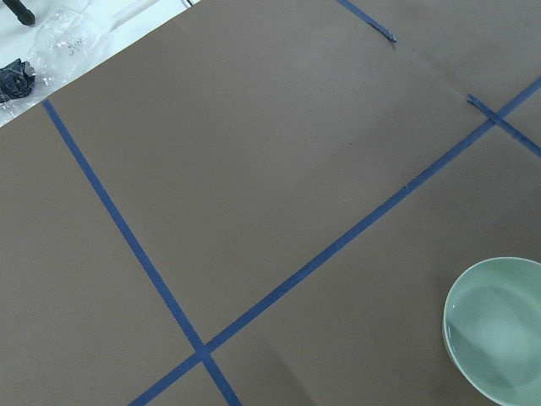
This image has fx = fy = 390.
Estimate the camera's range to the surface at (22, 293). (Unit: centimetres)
Somewhere near 41.9 centimetres.

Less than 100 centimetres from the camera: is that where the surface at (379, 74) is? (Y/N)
Y.

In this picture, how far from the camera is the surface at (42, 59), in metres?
Looks like 0.651 metres.

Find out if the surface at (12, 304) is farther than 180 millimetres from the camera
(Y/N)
Y.

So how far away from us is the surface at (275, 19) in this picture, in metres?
Estimated at 0.531 metres.

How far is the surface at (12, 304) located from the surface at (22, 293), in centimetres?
The distance is about 1.4 centimetres.

